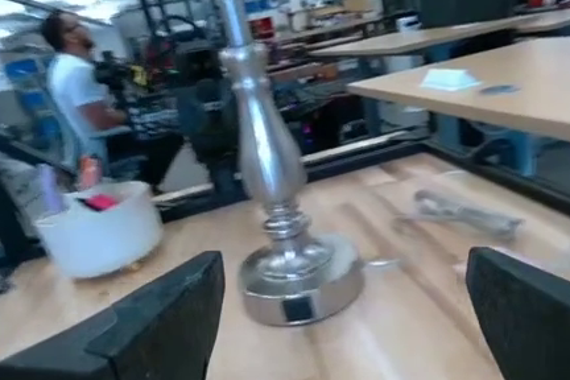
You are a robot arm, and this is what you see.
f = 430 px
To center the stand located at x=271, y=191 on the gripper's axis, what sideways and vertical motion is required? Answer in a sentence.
In the gripper's own frame, pointing the fingers straight at the stand located at x=271, y=191 calls for a shift of 4.5 cm left and 7.0 cm down.
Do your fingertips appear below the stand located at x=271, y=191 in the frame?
Yes.
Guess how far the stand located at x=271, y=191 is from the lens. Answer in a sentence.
The picture puts the stand located at x=271, y=191 at a depth of 38.0 cm.
